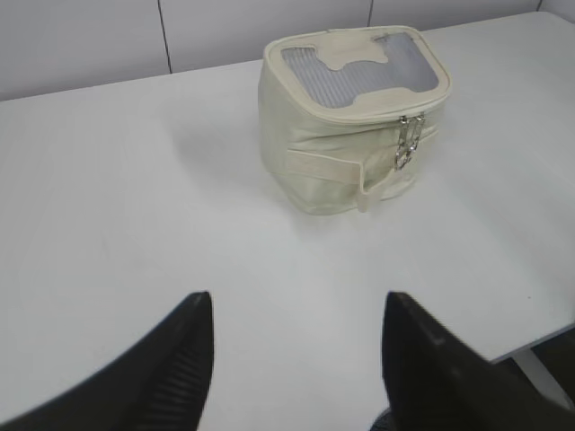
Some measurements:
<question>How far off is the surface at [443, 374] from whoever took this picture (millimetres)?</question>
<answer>79 millimetres from the camera.</answer>
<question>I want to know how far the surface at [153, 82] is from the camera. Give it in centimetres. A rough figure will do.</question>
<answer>Roughly 68 centimetres from the viewpoint.</answer>
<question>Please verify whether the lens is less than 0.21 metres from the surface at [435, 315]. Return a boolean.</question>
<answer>False</answer>
